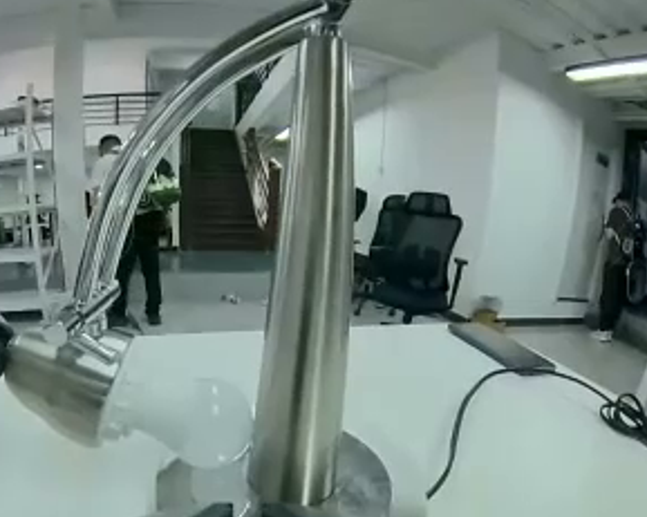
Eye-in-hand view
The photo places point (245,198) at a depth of 5.08m.
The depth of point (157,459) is 0.20m.
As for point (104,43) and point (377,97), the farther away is point (377,97).
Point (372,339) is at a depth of 0.48m.
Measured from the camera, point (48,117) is 2.45m away.
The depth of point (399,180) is 4.37m.
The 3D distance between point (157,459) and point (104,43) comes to 3.76m.
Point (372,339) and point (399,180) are 4.13m apart.
